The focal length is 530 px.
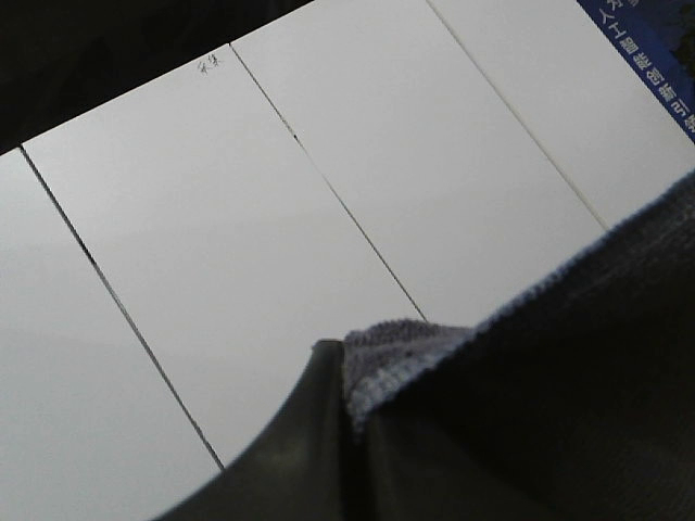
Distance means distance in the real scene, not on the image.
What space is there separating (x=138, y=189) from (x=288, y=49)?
1.293 ft

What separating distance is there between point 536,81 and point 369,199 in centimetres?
45.0

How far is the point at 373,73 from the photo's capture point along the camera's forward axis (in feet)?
3.53

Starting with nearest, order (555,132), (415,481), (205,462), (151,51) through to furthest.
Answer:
(415,481)
(205,462)
(555,132)
(151,51)

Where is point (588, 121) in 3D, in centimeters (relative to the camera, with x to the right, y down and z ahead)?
(50.7, -24.2, 112.8)

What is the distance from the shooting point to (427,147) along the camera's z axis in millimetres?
1059

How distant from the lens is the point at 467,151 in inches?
42.12

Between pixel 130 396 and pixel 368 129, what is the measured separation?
0.64m

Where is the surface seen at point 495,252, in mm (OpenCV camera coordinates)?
(287, 30, 1026)

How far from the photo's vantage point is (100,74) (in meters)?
2.24

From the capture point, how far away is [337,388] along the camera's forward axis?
0.312 ft

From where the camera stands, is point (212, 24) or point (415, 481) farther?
point (212, 24)

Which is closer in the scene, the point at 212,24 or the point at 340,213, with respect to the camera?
the point at 340,213

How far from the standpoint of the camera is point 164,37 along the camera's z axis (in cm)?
228.7

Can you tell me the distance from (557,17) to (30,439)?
1279 millimetres

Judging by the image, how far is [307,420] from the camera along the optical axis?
0.08 metres

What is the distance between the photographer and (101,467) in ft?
2.79

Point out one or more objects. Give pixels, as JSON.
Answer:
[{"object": "towel", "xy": [397, 345]}]
